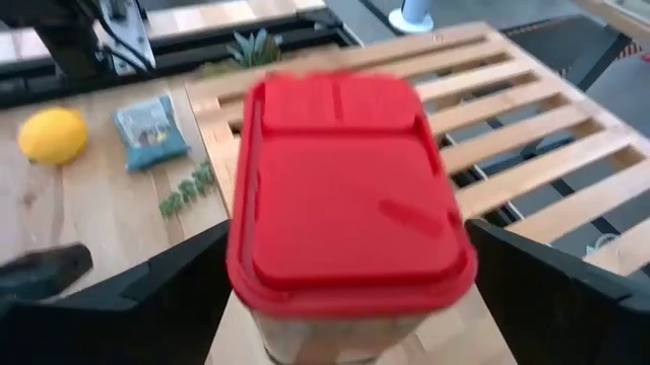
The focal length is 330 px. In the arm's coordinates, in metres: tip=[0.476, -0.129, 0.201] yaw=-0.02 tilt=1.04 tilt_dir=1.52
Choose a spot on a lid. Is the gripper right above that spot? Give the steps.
Lid: pixel (350, 218)
Where the gripper would land: (355, 236)
Offset right in the image ~ -0.007 m
Offset up in the image ~ -0.019 m (measured parallel to the ground, though from here the point appears above the landing spot)
Image right, in the arm's axes = (cos(yaw), sin(yaw)) = (cos(-0.02), sin(-0.02)) = (1.000, -0.020)
Image up, in the arm's axes = (-sin(yaw), cos(yaw)) = (0.020, 1.000)
Move = offset right * image right + offset up * image up = -0.007 * (1.000, -0.020) + (-0.019) * (0.020, 1.000) = (-0.007, -0.019) m
New position = tip + move = (0.476, -0.129) + (-0.007, -0.019) = (0.469, -0.148) m
Distance to move = sqrt((-0.007)**2 + (-0.019)**2) = 0.02025 m
Lined up (within 0.02 m)? 0.02025 >= 0.02, so no
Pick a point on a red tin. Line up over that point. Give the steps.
Red tin: pixel (345, 193)
Where the gripper would land: (355, 236)
Offset right in the image ~ -0.008 m
Offset up in the image ~ -0.013 m (measured parallel to the ground, though from here the point appears above the landing spot)
Image right, in the arm's axes = (cos(yaw), sin(yaw)) = (cos(-0.02), sin(-0.02)) = (1.000, -0.020)
Image up, in the arm's axes = (-sin(yaw), cos(yaw)) = (0.020, 1.000)
Move = offset right * image right + offset up * image up = -0.008 * (1.000, -0.020) + (-0.013) * (0.020, 1.000) = (-0.008, -0.013) m
New position = tip + move = (0.476, -0.129) + (-0.008, -0.013) = (0.468, -0.142) m
Distance to move = sqrt((-0.008)**2 + (-0.013)**2) = 0.015 m
Lined up before the move (within 0.02 m)? 0.015 < 0.02, so yes
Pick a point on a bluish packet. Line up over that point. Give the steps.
Bluish packet: pixel (150, 130)
Where the gripper would land: (355, 236)
Offset right in the image ~ -0.202 m
Offset up in the image ~ 0.228 m
Image right, in the arm's axes = (cos(yaw), sin(yaw)) = (cos(-0.02), sin(-0.02)) = (1.000, -0.020)
Image up, in the arm's axes = (-sin(yaw), cos(yaw)) = (0.020, 1.000)
Move = offset right * image right + offset up * image up = -0.202 * (1.000, -0.020) + 0.228 * (0.020, 1.000) = (-0.197, 0.232) m
New position = tip + move = (0.476, -0.129) + (-0.197, 0.232) = (0.279, 0.103) m
Distance to move = sqrt((-0.197)**2 + 0.232**2) = 0.304 m
Lined up before the move (within 0.02 m)? 0.304 >= 0.02, so no
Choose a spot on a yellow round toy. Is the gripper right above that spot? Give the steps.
Yellow round toy: pixel (51, 134)
Where the gripper would land: (355, 236)
Offset right in the image ~ -0.286 m
Offset up in the image ~ 0.194 m
Image right, in the arm's axes = (cos(yaw), sin(yaw)) = (cos(-0.02), sin(-0.02)) = (1.000, -0.020)
Image up, in the arm's axes = (-sin(yaw), cos(yaw)) = (0.020, 1.000)
Move = offset right * image right + offset up * image up = -0.286 * (1.000, -0.020) + 0.194 * (0.020, 1.000) = (-0.282, 0.200) m
New position = tip + move = (0.476, -0.129) + (-0.282, 0.200) = (0.194, 0.071) m
Distance to move = sqrt((-0.282)**2 + 0.200**2) = 0.346 m
Lined up (within 0.02 m)? 0.346 >= 0.02, so no
